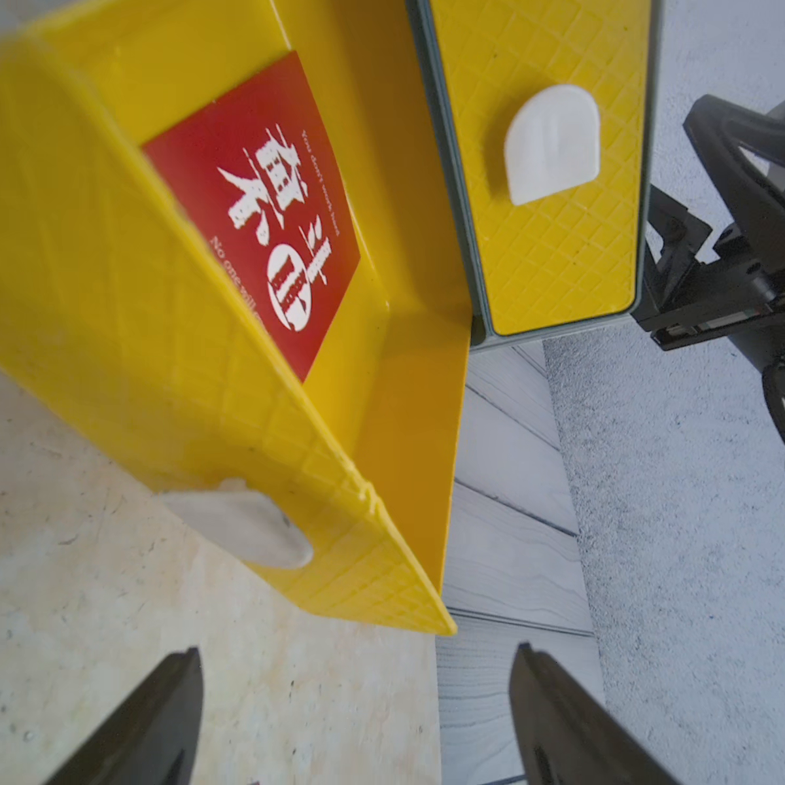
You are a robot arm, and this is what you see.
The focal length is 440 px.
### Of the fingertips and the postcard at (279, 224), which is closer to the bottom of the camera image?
the fingertips

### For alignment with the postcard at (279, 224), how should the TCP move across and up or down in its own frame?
2.7 cm to the left; 7.1 cm up

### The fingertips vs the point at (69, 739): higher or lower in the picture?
higher

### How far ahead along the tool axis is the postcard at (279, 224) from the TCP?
13.8 cm

